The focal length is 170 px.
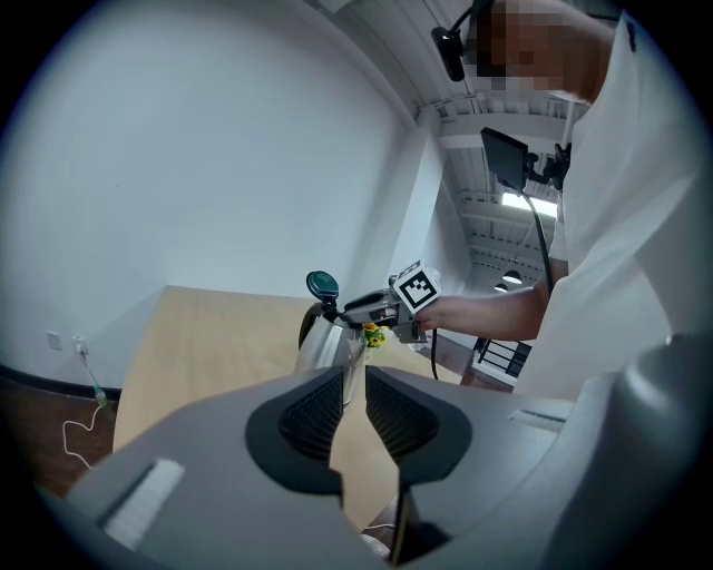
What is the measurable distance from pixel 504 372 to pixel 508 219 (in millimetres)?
2768

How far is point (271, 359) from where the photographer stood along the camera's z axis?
433 millimetres

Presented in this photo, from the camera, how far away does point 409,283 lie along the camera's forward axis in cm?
27.3

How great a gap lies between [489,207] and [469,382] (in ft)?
9.51

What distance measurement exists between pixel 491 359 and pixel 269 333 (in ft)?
13.81

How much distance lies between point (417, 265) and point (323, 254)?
935 millimetres

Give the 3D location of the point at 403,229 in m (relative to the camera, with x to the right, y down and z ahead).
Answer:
(0.387, -0.442, 1.301)

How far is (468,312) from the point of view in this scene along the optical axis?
27.5cm

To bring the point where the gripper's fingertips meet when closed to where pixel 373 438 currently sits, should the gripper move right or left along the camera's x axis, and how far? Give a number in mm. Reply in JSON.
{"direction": "right", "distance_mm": 29}

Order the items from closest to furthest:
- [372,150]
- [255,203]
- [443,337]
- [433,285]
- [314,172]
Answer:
1. [433,285]
2. [255,203]
3. [314,172]
4. [372,150]
5. [443,337]

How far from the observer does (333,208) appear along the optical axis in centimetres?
107.0

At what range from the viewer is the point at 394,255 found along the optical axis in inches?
51.85

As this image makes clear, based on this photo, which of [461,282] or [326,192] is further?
[461,282]

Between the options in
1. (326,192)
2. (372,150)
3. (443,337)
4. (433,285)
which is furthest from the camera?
(443,337)

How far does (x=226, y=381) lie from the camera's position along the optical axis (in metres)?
0.29

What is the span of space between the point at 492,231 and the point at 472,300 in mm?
4390

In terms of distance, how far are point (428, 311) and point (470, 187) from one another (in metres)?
3.06

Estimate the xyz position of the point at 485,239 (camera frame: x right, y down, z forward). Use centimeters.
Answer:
(335.5, -115.5, 367.5)

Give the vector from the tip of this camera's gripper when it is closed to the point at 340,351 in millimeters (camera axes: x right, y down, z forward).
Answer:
(-39, 79, 207)

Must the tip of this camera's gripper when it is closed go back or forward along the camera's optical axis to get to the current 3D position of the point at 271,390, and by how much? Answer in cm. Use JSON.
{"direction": "back", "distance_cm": 3.9}

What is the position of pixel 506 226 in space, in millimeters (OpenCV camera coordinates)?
(3170, -1220, 2750)

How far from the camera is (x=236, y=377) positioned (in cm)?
31.5

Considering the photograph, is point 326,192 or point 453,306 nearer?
point 453,306

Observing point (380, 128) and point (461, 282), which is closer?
point (380, 128)

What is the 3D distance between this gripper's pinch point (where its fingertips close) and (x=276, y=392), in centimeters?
6.2

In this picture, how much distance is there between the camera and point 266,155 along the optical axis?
68.1 centimetres

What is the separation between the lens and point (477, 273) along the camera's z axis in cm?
444.2
